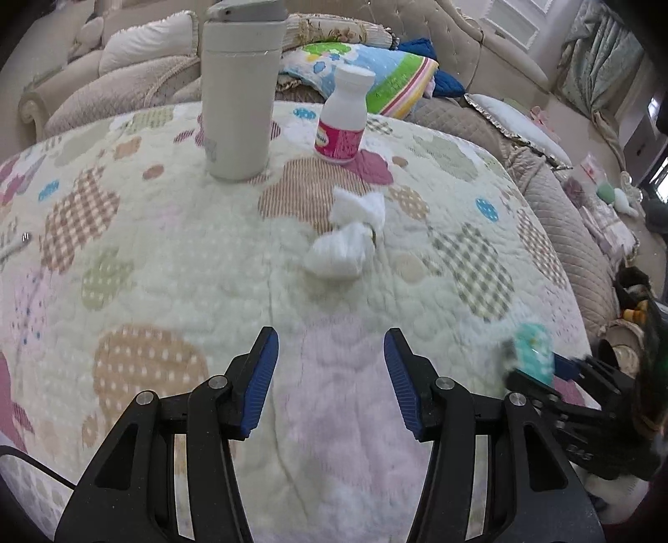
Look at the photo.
> If you measured from the camera, would the point at x=122, y=378 or the point at x=213, y=237 be closer?
point at x=122, y=378
> Work out how far the point at x=287, y=95 is from the camera's viewpoint. In cm, please.
66.5
> What's the camera's distance to the point at x=409, y=92? In cm, please.
71.3
